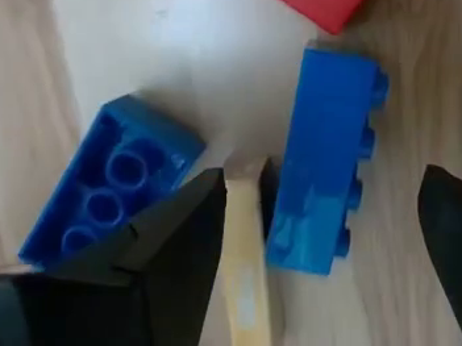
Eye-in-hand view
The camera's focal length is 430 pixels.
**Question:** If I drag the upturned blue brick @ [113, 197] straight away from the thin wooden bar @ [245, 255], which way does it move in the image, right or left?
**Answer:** left

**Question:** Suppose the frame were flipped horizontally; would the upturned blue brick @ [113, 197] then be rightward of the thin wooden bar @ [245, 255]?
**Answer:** yes

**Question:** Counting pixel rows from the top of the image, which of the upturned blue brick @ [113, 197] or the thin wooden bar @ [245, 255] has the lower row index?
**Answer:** the upturned blue brick

